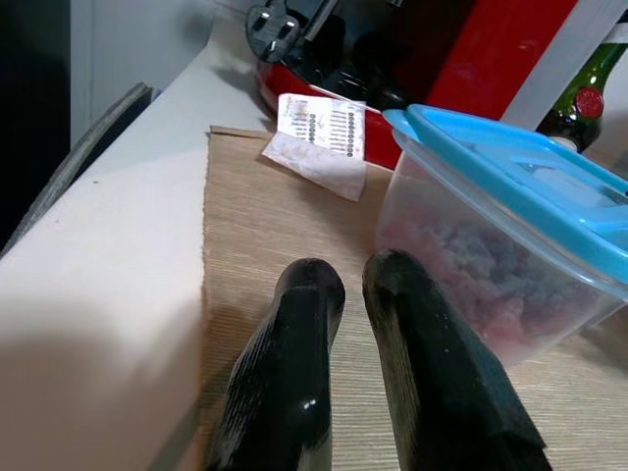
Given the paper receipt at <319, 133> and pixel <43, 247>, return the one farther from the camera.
the paper receipt at <319, 133>
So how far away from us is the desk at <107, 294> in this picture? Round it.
16 centimeters
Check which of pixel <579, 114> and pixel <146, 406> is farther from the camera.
pixel <579, 114>
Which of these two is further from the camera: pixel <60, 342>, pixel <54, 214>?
pixel <54, 214>
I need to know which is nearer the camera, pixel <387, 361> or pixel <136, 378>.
pixel <387, 361>
